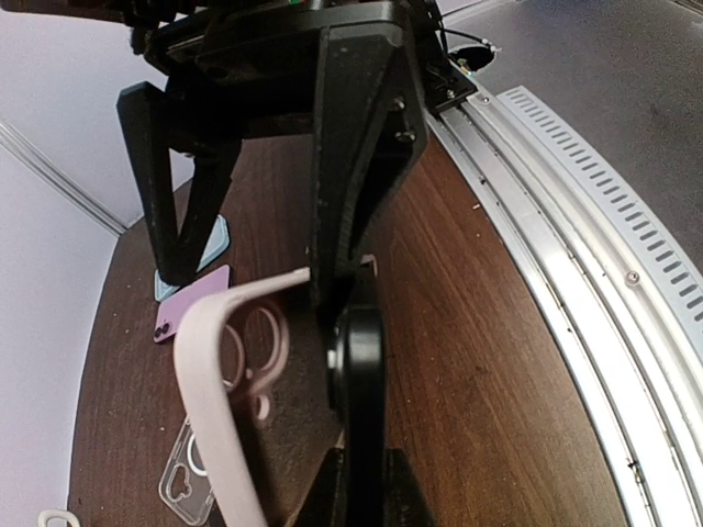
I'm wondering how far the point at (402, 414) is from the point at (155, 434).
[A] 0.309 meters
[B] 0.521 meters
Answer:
[A] 0.309 meters
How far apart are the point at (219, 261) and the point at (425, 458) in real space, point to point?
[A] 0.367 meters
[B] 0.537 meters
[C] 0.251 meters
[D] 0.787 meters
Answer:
[A] 0.367 meters
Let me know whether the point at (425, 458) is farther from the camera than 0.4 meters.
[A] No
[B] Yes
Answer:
[A] No
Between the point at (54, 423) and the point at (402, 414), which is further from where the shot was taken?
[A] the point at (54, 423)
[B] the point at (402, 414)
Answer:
[A] the point at (54, 423)
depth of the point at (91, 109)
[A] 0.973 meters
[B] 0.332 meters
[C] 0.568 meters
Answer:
[C] 0.568 meters
